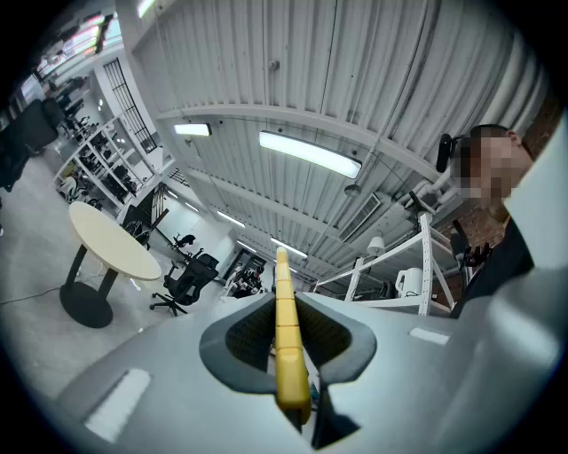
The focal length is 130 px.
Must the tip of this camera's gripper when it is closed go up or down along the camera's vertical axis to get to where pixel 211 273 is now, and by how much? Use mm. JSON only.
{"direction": "down", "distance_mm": 659}

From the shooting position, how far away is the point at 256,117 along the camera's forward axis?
5.216 feet

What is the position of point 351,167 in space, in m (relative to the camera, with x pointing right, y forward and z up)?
(0.690, 1.204, 0.605)

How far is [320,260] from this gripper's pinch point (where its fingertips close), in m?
4.726

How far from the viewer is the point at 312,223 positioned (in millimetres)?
2835

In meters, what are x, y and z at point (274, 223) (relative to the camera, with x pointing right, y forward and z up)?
(-0.266, 4.046, 0.119)

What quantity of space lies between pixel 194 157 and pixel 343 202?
399.6cm

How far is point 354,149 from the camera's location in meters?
1.368

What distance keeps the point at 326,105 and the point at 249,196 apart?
248.8 centimetres

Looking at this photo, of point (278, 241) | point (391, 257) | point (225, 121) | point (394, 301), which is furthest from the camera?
point (278, 241)

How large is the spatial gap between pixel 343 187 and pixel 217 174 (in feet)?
10.467

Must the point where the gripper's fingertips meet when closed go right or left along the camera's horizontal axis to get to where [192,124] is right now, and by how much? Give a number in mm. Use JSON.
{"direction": "left", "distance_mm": 1541}

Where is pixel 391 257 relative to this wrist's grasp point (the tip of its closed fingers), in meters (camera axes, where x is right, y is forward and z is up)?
(0.963, 0.888, -0.223)

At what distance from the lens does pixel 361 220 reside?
1.834m

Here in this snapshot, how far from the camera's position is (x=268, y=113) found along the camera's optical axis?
1299 mm

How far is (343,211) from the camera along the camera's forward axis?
231.1cm

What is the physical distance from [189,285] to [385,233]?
2.976 metres

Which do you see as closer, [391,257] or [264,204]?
[391,257]

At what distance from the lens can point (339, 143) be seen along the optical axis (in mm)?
1403

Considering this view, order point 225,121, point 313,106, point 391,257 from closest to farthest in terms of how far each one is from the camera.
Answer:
point 391,257 → point 313,106 → point 225,121

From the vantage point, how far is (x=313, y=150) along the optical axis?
1.273 meters

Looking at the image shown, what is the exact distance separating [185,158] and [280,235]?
13.461 ft

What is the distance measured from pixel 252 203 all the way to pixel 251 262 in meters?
3.443

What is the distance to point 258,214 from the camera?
4.085m

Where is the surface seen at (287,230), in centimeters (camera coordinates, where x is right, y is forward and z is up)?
(13.7, 403.7, -12.4)

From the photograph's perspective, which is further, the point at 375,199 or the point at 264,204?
the point at 264,204
